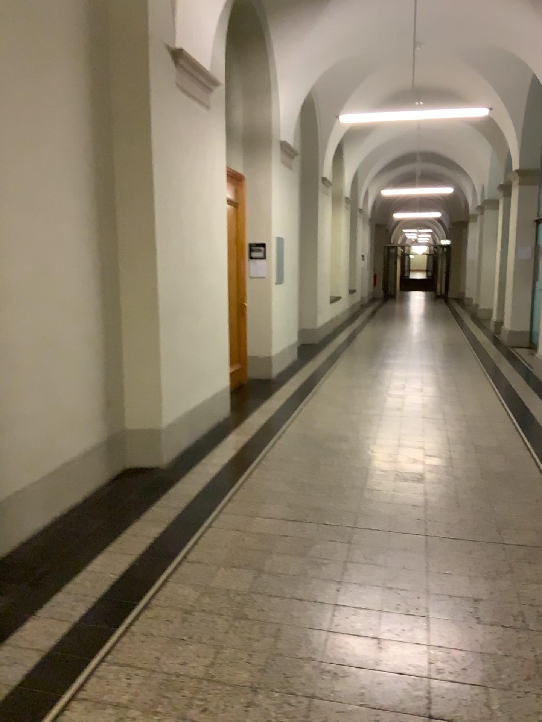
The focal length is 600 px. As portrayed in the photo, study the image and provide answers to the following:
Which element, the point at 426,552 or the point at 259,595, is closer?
the point at 259,595

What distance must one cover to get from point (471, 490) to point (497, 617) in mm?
1433

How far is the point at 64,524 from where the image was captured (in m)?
3.47

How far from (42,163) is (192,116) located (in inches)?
74.6

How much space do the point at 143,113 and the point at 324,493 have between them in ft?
9.24

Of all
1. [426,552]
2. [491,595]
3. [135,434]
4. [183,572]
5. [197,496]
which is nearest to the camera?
[491,595]

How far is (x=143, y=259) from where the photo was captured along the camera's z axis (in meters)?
4.25

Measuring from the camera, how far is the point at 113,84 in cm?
402

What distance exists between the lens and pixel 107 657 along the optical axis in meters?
2.31

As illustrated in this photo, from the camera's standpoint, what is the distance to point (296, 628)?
2.50 meters

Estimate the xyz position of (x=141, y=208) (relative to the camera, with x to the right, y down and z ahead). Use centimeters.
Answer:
(-89, -100, 419)

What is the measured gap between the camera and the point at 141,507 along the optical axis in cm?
374

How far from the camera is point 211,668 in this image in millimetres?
2262

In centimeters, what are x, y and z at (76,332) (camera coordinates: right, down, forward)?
(-121, -13, 376)

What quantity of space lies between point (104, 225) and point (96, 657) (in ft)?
8.94

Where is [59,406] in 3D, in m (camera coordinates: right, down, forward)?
(-1.25, 0.32, 3.59)

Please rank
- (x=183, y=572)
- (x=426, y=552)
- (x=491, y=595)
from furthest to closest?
(x=426, y=552), (x=183, y=572), (x=491, y=595)

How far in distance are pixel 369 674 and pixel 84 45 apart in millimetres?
3754

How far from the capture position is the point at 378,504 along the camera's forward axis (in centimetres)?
374

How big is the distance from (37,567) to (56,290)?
59.9 inches

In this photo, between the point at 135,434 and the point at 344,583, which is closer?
the point at 344,583

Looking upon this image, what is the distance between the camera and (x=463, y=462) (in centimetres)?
445
